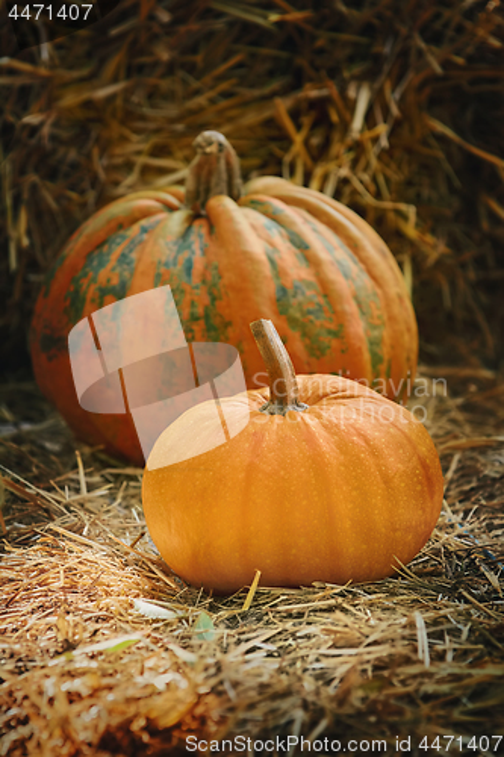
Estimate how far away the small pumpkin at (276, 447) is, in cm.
108.2
